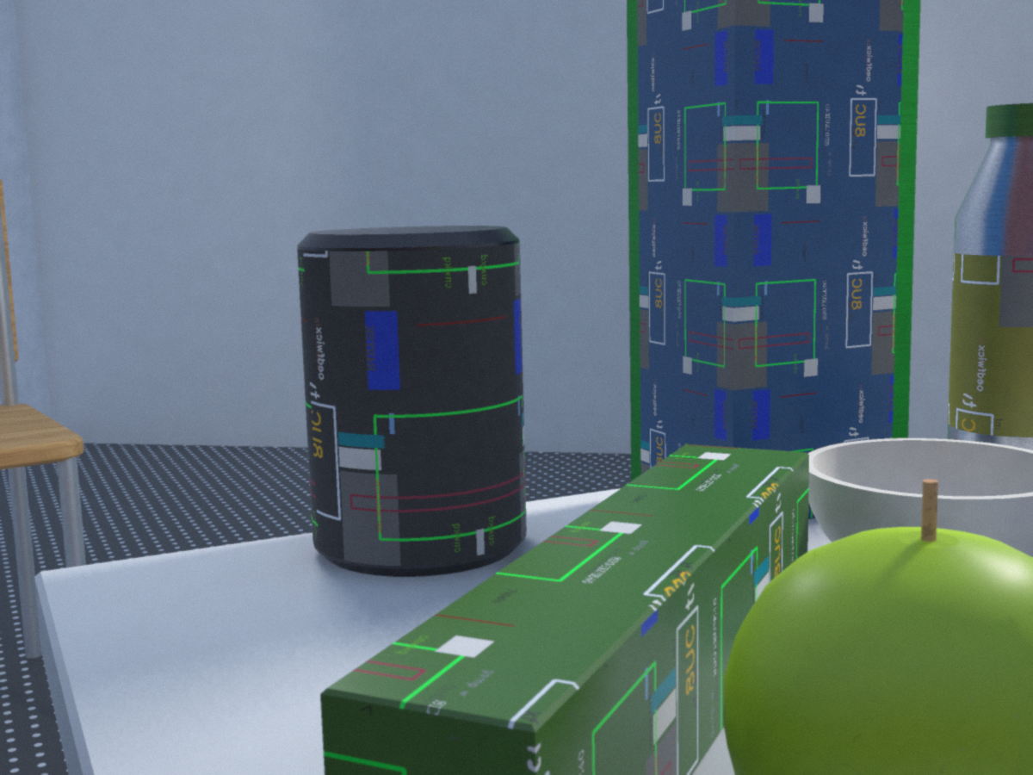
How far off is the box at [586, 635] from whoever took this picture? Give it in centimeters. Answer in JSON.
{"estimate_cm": 22}
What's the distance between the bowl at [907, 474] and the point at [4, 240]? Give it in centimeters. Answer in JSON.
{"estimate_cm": 198}
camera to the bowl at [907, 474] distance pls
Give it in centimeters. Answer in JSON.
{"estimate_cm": 42}
